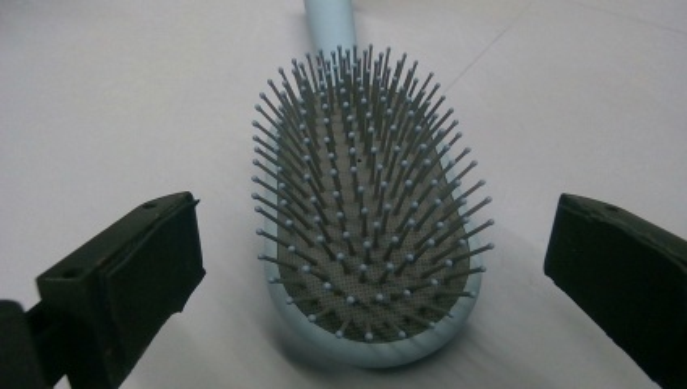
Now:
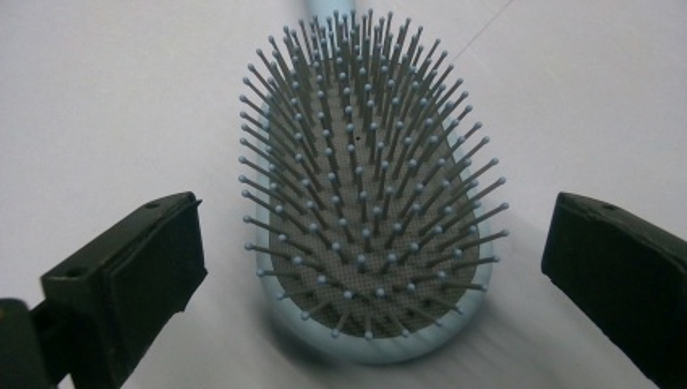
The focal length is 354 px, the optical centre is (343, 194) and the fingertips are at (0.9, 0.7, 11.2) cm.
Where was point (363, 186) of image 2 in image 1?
[364, 204]
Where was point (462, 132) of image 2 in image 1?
[453, 156]
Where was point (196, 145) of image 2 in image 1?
[207, 164]
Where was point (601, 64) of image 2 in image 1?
[584, 94]
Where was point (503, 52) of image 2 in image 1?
[491, 84]
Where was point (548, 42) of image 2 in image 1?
[534, 75]
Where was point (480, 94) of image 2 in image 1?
[471, 122]
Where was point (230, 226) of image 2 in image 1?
[239, 239]
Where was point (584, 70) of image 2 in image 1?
[567, 100]
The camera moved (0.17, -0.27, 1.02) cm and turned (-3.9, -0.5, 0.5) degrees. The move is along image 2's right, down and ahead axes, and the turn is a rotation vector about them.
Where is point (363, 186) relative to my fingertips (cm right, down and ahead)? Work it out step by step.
Match in image 1: (364, 204)
Lens distortion: small
Without the rotation = (364, 204) rotated by (3.9, 0.5, -0.5) degrees = (367, 180)
Parallax in y = 180 - 186 = -6 px, too small to triangulate
Depth ≈ 9.1 cm
Right of the camera = (x - centre x) · depth / focal length = (363 - 343) · 9.1 / 354 = 0.5 cm
Down from the camera = (y - centre y) · depth / focal length = (186 - 194) · 9.1 / 354 = -0.2 cm
Offset = (right, down, depth) - fingertips = (0.5, -0.2, 9.1) - (0.9, 0.7, 11.2) = (-0.4, -0.9, -2.1) cm
Would the fingertips close on that exact spot? maybe
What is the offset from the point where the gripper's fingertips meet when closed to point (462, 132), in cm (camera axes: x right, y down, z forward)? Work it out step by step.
Match in image 1: (453, 156)
Lens distortion: small
Without the rotation = (453, 156) rotated by (3.9, 0.5, -0.5) degrees = (457, 130)
Parallax in x = 457 - 462 = -5 px, too small to triangulate
Depth ≈ 14.5 cm
Right of the camera = (x - centre x) · depth / focal length = (462 - 343) · 14.5 / 354 = 4.9 cm
Down from the camera = (y - centre y) · depth / focal length = (132 - 194) · 14.5 / 354 = -2.5 cm
Offset = (right, down, depth) - fingertips = (4.9, -2.5, 14.5) - (0.9, 0.7, 11.2) = (4.0, -3.2, 3.3) cm
Would the fingertips close on that exact spot? no
